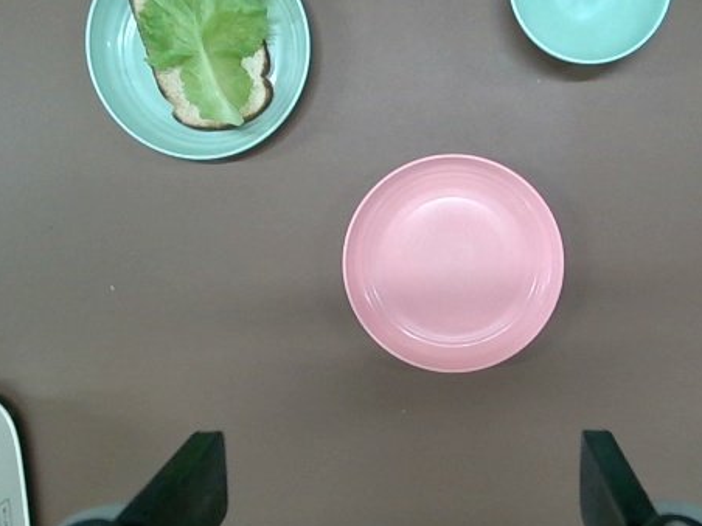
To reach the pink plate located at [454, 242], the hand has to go right.
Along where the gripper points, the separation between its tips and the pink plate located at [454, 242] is 397 mm.
